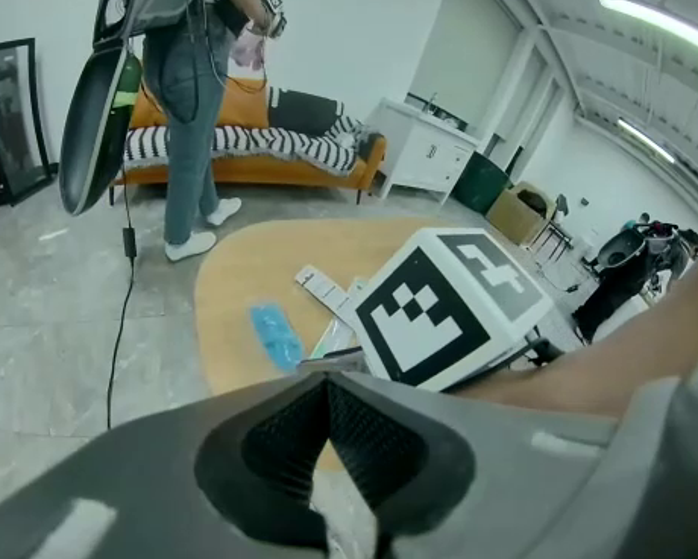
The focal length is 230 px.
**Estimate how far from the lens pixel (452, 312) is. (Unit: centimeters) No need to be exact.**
Approximately 9cm.

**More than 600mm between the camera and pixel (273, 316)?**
no

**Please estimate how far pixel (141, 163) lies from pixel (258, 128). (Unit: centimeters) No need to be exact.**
Roughly 78cm in a straight line.

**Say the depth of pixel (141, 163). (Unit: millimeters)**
Maybe 776mm.

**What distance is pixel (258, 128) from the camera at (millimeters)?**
I'd estimate 1257mm.

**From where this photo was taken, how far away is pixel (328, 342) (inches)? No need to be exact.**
It's about 14in away.

